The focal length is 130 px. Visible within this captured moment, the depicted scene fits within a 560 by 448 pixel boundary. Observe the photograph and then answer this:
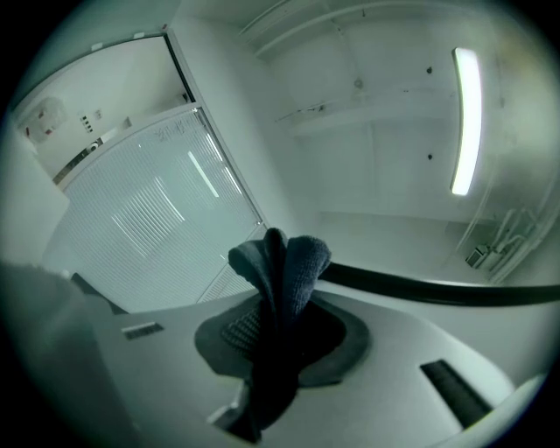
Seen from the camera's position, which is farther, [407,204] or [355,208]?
[355,208]

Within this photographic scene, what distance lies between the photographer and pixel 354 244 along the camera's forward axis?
210.5 cm

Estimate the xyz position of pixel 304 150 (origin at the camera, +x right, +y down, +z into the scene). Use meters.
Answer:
(0.327, -1.189, 2.007)

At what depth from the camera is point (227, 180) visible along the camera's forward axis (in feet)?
3.593

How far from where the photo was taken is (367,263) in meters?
1.839

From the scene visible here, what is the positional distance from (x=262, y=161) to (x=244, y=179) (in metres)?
0.350

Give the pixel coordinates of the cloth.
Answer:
(283, 263)

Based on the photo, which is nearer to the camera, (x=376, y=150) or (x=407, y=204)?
(x=376, y=150)

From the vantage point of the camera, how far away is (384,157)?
4.793ft

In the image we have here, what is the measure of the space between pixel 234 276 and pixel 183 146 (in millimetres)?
1219

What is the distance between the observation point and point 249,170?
4.147 ft

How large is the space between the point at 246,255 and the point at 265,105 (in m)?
1.888

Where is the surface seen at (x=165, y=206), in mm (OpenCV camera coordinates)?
(-808, -110, 723)

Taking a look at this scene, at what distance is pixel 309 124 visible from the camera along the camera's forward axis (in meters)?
1.529

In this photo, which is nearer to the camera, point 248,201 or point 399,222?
point 248,201

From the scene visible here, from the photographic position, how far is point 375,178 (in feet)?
5.681

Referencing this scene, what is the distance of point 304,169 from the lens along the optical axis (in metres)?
2.089

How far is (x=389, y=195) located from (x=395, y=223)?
0.524 m
